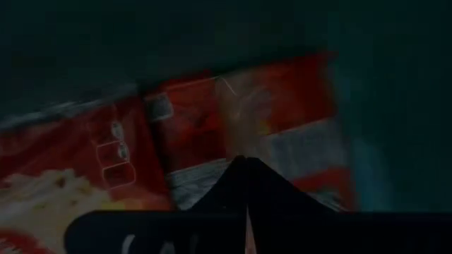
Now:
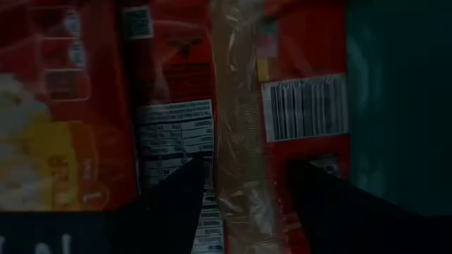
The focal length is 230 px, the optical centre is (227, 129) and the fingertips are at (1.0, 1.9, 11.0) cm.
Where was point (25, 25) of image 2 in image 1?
[88, 138]
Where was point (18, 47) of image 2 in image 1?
[85, 154]
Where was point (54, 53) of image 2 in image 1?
[108, 155]
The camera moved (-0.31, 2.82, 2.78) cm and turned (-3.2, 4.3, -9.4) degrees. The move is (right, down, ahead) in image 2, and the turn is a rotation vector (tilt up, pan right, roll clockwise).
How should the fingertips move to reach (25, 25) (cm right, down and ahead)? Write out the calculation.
Match in image 1: (88, 138)
Lens distortion: small
Corrected for the turn = (88, 138) rotated by (3.2, -4.3, 9.4) degrees = (64, 100)
Shift in y = 100 - 25 = 75 px
Pixels from centre = 100 - 129 = -29 px
Depth = (focal length · move down - pixels from centre · move ahead) / shift = (230 · 2.82 - (-29) · 2.78) / 75 = (648.6 - (-80.62)) / 75 = 729.22 / 75 = 9.7 cm
Right of the camera ≈ -8.7 cm
Down from the camera ≈ -4.5 cm
Offset = (right, down, depth) - fingertips = (-8.7, -4.5, 9.7) - (1.0, 1.9, 11.0) = (-9.7, -6.4, -1.3) cm
Between the fingers? no
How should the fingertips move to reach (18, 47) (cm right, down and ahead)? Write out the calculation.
Match in image 1: (85, 154)
Lens distortion: small
Corrected for the turn = (85, 154) rotated by (3.2, -4.3, 9.4) degrees = (59, 116)
Shift in y = 116 - 47 = 69 px
Pixels from centre = 116 - 129 = -13 px
Depth = (focal length · move down - pixels from centre · move ahead) / shift = (230 · 2.82 - (-13) · 2.78) / 69 = (648.6 - (-36.14)) / 69 = 684.74 / 69 = 9.9 cm
Right of the camera ≈ -9.2 cm
Down from the camera ≈ -3.6 cm
Offset = (right, down, depth) - fingertips = (-9.2, -3.6, 9.9) - (1.0, 1.9, 11.0) = (-10.2, -5.5, -1.1) cm
Between the fingers? no
